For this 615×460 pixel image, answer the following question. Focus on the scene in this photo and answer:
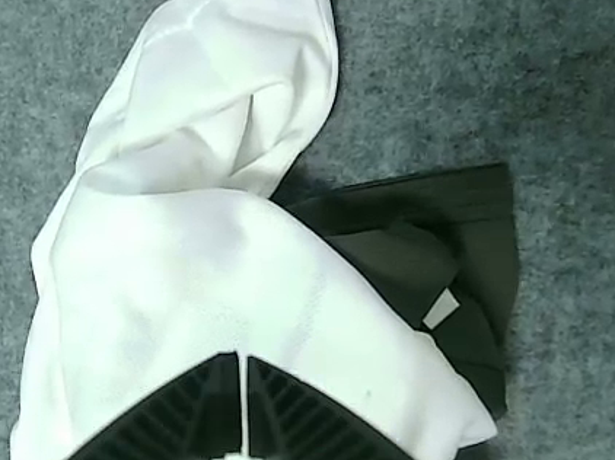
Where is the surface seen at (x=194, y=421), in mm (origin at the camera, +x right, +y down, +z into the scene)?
(-19, 33, 110)

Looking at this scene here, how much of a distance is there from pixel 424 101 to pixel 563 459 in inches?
5.51

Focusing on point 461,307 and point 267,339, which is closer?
point 267,339

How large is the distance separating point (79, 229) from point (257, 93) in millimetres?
78

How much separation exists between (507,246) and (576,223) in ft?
0.08

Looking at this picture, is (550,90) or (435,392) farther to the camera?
(550,90)

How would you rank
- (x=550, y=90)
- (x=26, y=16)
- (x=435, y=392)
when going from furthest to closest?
(x=26, y=16) → (x=550, y=90) → (x=435, y=392)

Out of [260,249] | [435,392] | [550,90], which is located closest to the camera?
[435,392]

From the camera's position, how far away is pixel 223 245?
0.704 ft

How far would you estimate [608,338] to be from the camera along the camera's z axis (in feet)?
0.78

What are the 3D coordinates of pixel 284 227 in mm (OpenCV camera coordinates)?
(-7, -1, 217)

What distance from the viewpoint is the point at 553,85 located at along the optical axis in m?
0.23

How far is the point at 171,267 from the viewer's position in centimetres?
21.2

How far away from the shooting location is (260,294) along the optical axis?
21.0cm

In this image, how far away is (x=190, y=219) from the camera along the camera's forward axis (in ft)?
0.70

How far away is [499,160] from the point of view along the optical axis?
0.784ft

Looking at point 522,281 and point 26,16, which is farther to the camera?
point 26,16

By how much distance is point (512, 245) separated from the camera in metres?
0.24

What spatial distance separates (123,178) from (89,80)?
6.7 centimetres

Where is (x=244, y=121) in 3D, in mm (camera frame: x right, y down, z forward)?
(-23, -39, 239)

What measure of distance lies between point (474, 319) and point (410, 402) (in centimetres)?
5.2

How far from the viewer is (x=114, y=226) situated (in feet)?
0.70

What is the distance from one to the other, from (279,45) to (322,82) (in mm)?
20
